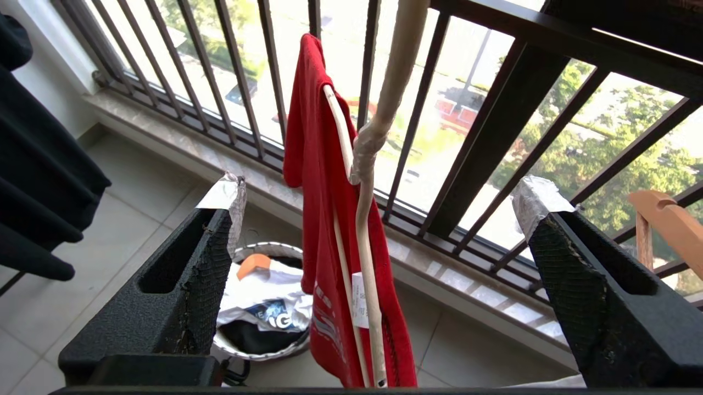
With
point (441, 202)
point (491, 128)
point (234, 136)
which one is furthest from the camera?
point (234, 136)

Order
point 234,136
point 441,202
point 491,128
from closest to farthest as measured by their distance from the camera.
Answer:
point 491,128 < point 441,202 < point 234,136

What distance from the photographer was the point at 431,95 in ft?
2.625

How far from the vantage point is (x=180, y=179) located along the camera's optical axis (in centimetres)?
167.5

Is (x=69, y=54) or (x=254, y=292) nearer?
(x=254, y=292)

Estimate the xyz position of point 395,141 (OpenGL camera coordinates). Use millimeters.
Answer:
(107, 160, -969)

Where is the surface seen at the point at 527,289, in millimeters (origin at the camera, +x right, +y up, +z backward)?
(532, -274, -1106)

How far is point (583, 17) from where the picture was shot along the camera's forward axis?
0.497m

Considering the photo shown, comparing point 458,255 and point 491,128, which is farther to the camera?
point 458,255

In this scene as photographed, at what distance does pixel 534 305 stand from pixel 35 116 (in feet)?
4.731

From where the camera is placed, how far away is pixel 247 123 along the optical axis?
1.311m

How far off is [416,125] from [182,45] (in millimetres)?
795

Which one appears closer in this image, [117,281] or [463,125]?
[463,125]

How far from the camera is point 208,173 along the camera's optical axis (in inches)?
58.86

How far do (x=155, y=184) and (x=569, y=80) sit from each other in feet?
5.535

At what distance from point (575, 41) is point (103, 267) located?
1.714 meters

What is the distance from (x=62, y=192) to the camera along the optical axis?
3.020 feet

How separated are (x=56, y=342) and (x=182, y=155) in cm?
81.0

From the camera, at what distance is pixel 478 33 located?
2.142 ft

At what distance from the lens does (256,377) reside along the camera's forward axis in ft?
4.054

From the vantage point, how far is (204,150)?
1.422 meters

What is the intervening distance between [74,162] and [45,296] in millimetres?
768

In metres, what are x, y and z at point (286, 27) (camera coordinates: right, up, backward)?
(-0.163, 0.408, -0.835)
